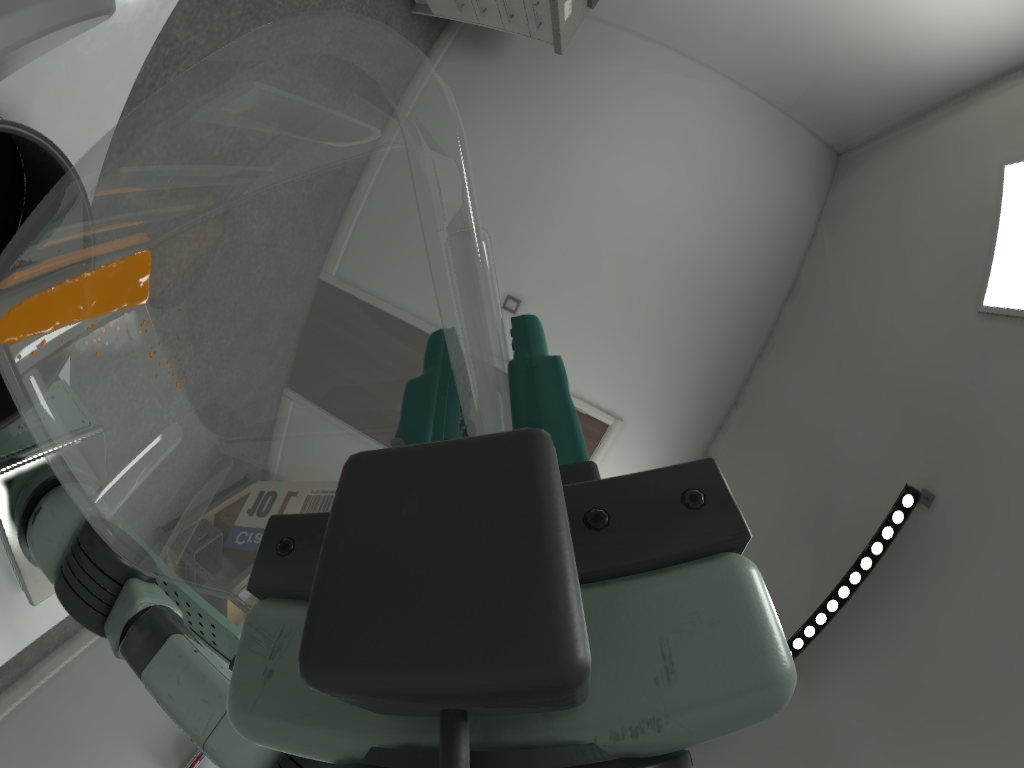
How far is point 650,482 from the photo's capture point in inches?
2.79

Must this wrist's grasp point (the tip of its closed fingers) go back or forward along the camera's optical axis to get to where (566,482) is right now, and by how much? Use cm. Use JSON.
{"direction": "back", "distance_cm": 7.3}

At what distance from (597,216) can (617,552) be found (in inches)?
89.16

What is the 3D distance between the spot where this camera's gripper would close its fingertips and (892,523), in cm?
121.1

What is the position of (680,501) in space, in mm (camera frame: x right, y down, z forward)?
(30, 21, 66)

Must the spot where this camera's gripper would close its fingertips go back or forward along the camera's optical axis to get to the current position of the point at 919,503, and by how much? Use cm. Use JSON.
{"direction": "forward", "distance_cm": 55.0}

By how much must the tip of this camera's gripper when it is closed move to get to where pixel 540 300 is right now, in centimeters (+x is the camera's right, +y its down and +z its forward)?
(16.4, -44.3, 205.5)

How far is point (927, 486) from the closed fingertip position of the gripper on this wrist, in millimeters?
1316

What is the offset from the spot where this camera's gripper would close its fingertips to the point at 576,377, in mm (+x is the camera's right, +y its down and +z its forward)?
(366, -24, 2113)

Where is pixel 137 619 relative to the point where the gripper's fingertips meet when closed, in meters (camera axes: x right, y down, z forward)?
(-0.364, 0.246, 0.082)

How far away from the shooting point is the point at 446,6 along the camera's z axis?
143.7 cm

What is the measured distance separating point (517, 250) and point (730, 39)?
174.0 cm

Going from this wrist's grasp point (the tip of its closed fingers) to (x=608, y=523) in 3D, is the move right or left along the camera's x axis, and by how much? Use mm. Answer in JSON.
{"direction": "right", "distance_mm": 25}

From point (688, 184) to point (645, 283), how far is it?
0.635 metres

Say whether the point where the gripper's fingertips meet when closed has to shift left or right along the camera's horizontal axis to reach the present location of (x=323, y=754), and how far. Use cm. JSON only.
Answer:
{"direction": "left", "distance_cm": 2.0}

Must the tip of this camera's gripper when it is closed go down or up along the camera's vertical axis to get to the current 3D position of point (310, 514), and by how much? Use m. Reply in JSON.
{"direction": "down", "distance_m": 0.039}

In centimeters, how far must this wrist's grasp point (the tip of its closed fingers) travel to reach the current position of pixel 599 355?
213.2

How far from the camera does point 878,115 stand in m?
1.192

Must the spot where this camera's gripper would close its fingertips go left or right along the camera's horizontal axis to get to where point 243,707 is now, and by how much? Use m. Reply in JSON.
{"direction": "left", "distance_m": 0.036}

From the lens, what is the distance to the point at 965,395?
0.651m
